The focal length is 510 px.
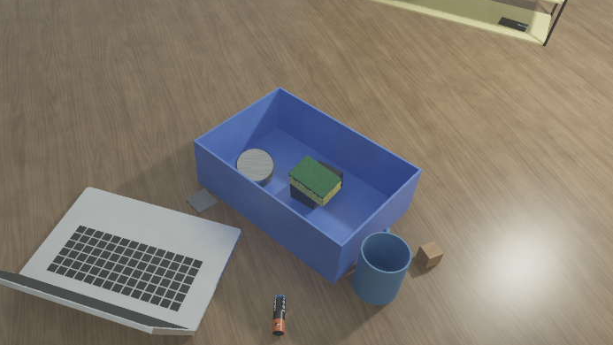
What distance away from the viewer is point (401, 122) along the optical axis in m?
1.30

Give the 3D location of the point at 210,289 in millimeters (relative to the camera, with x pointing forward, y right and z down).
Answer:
(907, -175, 212)

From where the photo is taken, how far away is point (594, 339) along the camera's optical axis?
92.0cm

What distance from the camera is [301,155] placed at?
118.6cm

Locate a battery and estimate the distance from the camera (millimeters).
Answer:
(279,315), 873 millimeters

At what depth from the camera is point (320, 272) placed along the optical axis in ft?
3.15

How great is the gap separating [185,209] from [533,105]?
0.96m

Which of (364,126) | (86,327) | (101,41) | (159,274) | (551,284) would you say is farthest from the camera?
(101,41)

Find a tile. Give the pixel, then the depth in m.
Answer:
(202, 201), 1.060 m

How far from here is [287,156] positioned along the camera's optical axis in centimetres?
118.1

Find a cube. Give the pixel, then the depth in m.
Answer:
(429, 255), 0.977 m

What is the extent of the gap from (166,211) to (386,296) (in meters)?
0.47

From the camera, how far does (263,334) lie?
2.846 feet

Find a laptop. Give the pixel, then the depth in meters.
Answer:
[125, 264], 0.927 meters

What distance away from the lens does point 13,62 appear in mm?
1357

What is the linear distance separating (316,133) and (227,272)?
1.283 ft

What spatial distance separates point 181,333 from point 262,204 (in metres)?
0.29

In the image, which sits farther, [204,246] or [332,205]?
[332,205]

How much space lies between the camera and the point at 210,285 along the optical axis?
0.91 meters

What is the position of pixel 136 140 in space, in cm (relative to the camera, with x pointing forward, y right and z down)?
(118.2, -40.0, -7.6)

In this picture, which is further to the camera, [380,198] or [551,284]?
[380,198]
